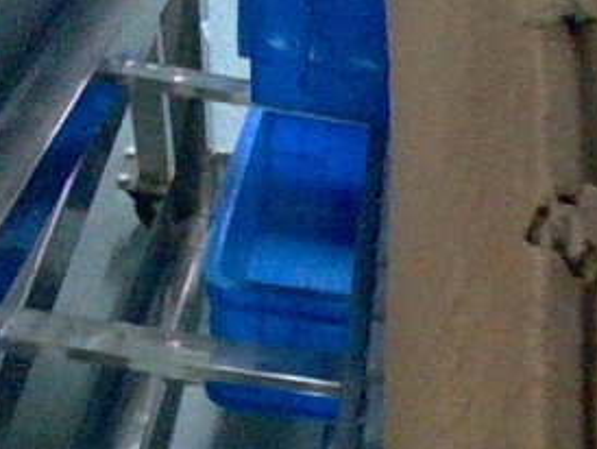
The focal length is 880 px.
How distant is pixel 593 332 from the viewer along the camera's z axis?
0.232ft

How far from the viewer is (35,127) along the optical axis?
0.51 meters

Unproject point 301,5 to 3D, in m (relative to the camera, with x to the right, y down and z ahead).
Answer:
(0.004, -0.112, 0.473)

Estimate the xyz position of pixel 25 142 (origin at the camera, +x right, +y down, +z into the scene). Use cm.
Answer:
(-13.9, -4.1, 50.0)

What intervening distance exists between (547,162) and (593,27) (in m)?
0.01

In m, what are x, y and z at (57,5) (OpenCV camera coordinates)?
(-0.141, -0.131, 0.583)

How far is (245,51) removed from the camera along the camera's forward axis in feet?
1.64

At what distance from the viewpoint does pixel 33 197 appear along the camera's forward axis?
1.746 ft

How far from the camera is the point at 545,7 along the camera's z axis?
0.267 ft

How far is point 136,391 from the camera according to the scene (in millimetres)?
910

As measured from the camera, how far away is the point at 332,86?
1.660 feet

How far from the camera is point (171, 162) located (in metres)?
1.03

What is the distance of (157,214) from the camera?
1.07m

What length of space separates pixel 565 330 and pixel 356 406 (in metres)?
0.37
